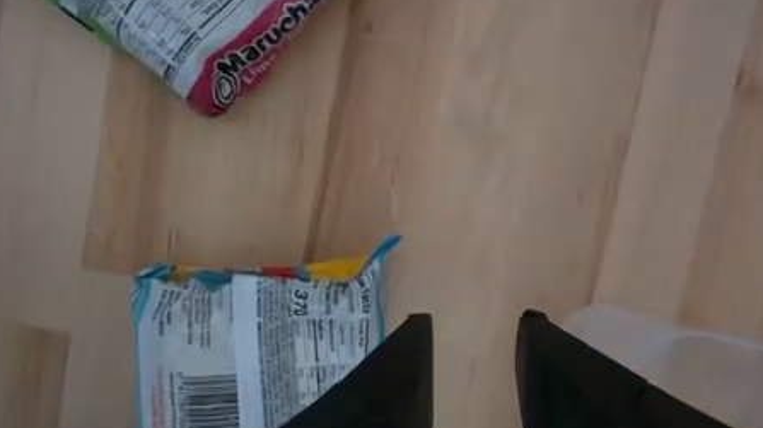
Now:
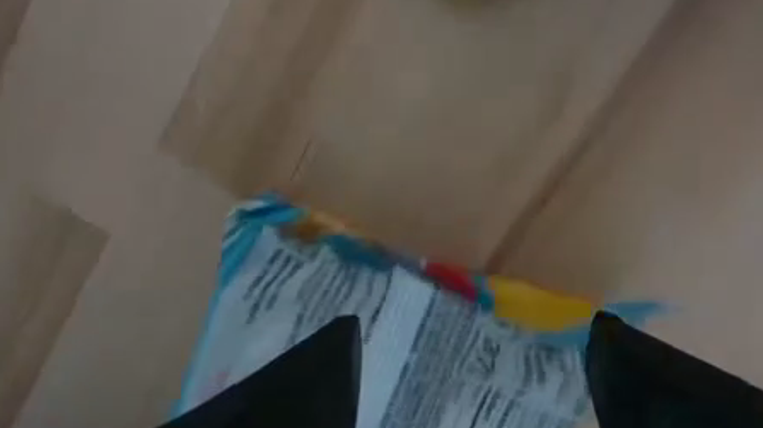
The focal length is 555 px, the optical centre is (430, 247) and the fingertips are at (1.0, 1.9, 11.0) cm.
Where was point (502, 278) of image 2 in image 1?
[315, 263]
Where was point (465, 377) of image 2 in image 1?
[295, 318]
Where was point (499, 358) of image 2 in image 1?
[308, 299]
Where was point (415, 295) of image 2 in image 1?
[249, 284]
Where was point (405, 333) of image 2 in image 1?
[251, 308]
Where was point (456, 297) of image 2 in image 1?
[273, 276]
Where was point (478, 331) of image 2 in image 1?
[291, 289]
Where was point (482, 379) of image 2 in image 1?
[304, 314]
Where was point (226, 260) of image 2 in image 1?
[135, 308]
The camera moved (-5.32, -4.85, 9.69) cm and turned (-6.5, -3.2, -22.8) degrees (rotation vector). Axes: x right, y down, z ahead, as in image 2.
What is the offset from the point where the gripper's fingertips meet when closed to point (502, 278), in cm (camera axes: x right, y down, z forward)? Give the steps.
In image 1: (315, 263)
Lens distortion: small
With the camera's turn undone = (315, 263) rotated by (6.5, 3.2, 22.8) degrees = (361, 162)
Disparity in x = 361 - 502 = -141 px
Pixels from centre = 361 - 430 = -69 px
Depth = (focal length * move right - pixels from centre * move ahead) / disparity = (555 * (-5.32) - (-69) * 9.69) / (-141) = (-2952.6 - (-668.61)) / (-141) = -2283.99 / (-141) = 16.2 cm
Right of the camera = (x - centre x) * depth / focal length = (502 - 430) * 16.2 / 555 = 2.1 cm
Down from the camera = (y - centre y) * depth / focal length = (278 - 247) * 16.2 / 555 = 0.9 cm
From the fingertips = (right, down, depth) - fingertips = (2.1, 0.9, 16.2) - (1.0, 1.9, 11.0) = (1.1, -1.0, 5.2) cm
Would closing now pinch that exact spot? no
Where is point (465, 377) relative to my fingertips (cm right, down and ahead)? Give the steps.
In image 1: (295, 318)
Lens distortion: small
With the camera's turn undone = (295, 318) rotated by (6.5, 3.2, 22.8) degrees = (323, 205)
Disparity in y = 205 - 377 = -172 px
Pixels from centre = 205 - 247 = -42 px
Depth = (focal length * move down - pixels from centre * move ahead) / disparity = (555 * (-4.85) - (-42) * 9.69) / (-172) = (-2691.75 - (-406.98)) / (-172) = -2284.77 / (-172) = 13.3 cm
Right of the camera = (x - centre x) * depth / focal length = (465 - 430) * 13.3 / 555 = 0.8 cm
Down from the camera = (y - centre y) * depth / focal length = (377 - 247) * 13.3 / 555 = 3.1 cm
From the fingertips = (right, down, depth) - fingertips = (0.8, 3.1, 13.3) - (1.0, 1.9, 11.0) = (-0.2, 1.2, 2.3) cm
Would closing now pinch that exact spot? no
